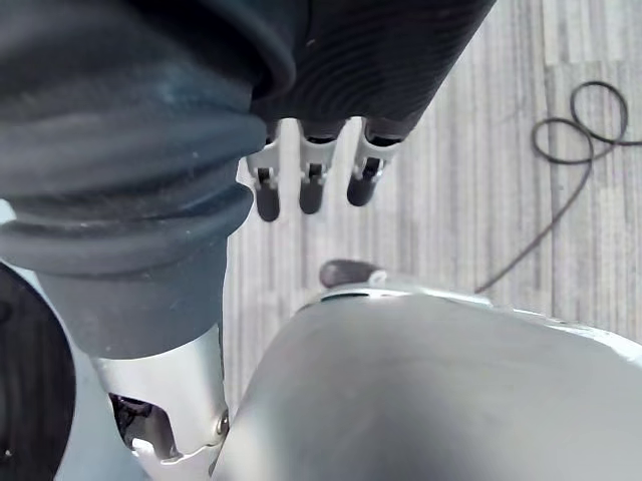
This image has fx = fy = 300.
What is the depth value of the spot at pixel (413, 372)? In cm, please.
13.0
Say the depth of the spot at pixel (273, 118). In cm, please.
7.6
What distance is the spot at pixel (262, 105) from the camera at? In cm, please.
6.7
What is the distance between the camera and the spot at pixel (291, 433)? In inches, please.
2.9
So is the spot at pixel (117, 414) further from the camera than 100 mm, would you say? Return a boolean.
False
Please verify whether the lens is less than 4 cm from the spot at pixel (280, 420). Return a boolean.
False
